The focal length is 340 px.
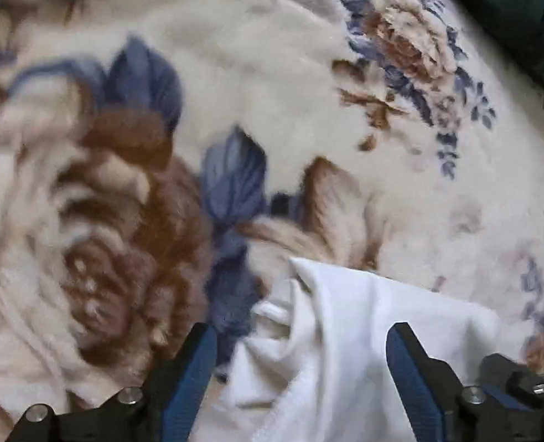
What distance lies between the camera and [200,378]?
98 millimetres

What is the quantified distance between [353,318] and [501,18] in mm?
358

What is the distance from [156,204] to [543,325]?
0.390 m

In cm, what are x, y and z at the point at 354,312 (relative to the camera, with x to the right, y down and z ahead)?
(3.5, 3.9, 13.8)

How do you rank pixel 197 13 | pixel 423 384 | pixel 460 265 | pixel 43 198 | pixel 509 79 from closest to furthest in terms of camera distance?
pixel 423 384
pixel 43 198
pixel 197 13
pixel 460 265
pixel 509 79

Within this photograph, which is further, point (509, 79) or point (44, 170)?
point (509, 79)

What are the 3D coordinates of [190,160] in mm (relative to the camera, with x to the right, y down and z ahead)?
(-38, -28, 151)

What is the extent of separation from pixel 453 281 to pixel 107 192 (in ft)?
0.715

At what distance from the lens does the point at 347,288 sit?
0.463 ft

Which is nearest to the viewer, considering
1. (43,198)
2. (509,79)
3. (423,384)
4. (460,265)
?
(423,384)

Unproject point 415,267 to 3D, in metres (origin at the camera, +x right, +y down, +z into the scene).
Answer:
(0.090, 0.029, 0.196)

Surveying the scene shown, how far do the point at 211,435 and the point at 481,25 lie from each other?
45.5 cm

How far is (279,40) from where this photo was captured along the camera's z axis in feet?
0.595

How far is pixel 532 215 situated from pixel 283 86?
0.292 m

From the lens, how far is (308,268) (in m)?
0.141

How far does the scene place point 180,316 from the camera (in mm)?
137

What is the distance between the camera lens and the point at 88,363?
11.5 cm

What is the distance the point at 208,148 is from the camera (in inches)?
6.10

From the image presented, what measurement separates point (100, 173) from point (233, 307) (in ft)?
0.274

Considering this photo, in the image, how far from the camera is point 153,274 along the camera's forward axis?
13.6 cm

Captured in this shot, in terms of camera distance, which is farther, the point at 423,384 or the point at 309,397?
the point at 309,397

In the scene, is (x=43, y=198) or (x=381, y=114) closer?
(x=43, y=198)

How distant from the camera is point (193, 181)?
150 millimetres
